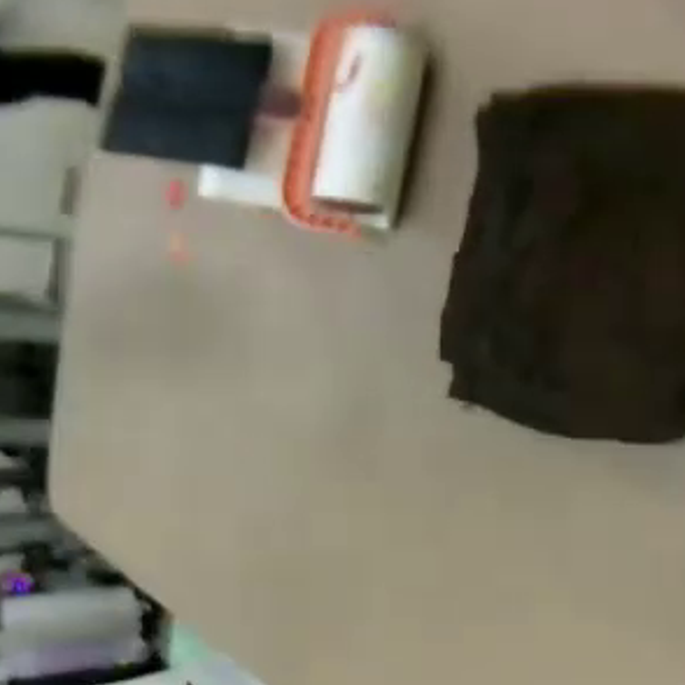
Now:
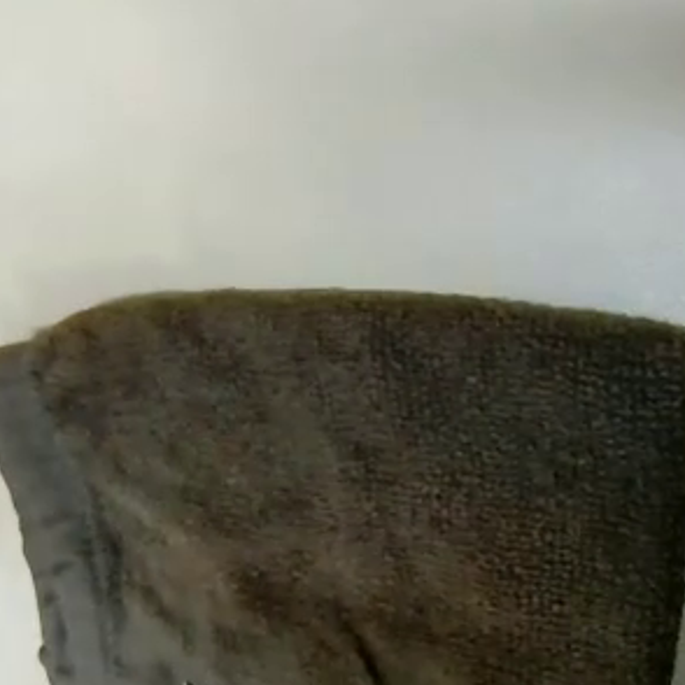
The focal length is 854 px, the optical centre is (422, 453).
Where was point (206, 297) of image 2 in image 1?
[607, 84]
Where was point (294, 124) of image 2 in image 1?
[657, 29]
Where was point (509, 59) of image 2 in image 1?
out of view
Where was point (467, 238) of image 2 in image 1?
out of view
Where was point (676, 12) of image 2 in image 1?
out of view
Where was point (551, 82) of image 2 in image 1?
out of view
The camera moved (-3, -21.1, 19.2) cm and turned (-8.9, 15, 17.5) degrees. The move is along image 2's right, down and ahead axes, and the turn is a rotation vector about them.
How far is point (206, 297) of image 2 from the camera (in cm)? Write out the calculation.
In image 1: (607, 84)
Lens distortion: too large to triangulate
Depth ≈ 16.3 cm
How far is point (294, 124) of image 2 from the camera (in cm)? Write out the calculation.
In image 1: (657, 29)
Lens distortion: too large to triangulate
Depth ≈ 14.9 cm
